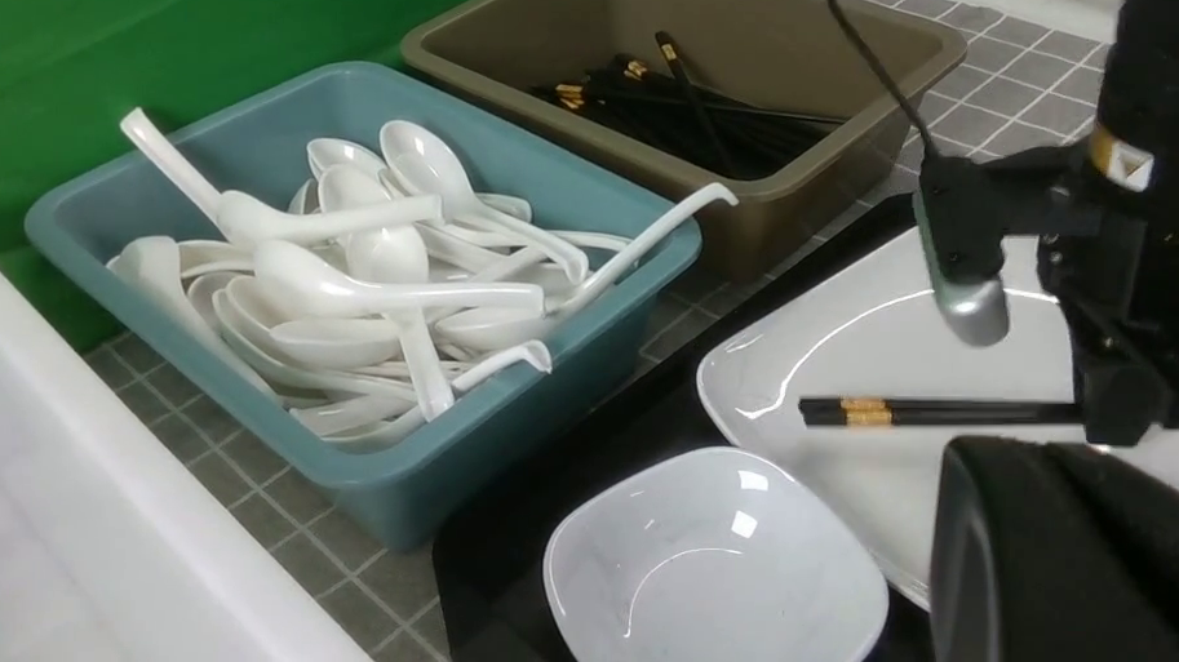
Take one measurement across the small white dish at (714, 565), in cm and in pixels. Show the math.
True size ≈ 13.4 cm
Edge pixels: (544, 554), (869, 554)
Apparent size = 869 − 544 = 325 px
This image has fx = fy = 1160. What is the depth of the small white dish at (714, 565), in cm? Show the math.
Depth = focal length × true size ÷ apparent size = 1160 × 13.4 ÷ 325 = 47.8 cm
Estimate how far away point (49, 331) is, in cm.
45.5
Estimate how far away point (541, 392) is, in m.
0.53
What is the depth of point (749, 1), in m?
0.81
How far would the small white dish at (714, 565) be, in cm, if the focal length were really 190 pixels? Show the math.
Depth = focal length × true size ÷ apparent size = 190 × 13.4 ÷ 325 = 7.8 cm
